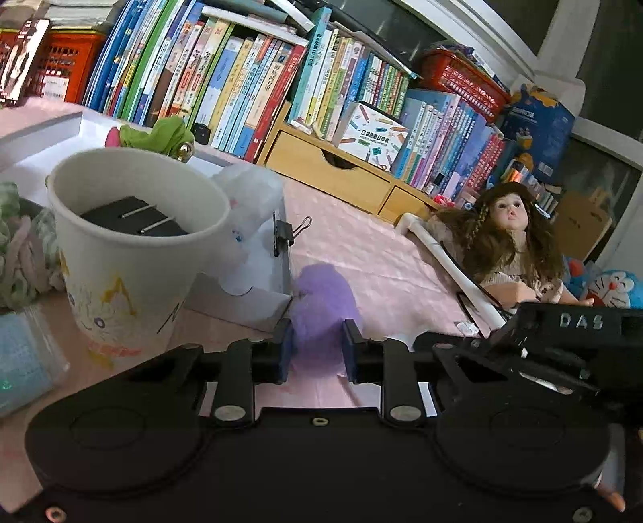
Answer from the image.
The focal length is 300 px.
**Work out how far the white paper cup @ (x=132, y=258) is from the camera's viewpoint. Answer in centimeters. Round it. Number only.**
8

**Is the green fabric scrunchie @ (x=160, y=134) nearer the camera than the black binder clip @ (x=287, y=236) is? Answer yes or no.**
yes

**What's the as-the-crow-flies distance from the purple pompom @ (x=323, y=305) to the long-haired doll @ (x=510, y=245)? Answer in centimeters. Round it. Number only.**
37

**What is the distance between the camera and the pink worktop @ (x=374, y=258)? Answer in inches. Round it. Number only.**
16

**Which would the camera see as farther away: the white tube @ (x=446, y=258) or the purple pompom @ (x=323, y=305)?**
white tube

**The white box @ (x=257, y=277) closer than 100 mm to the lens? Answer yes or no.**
no

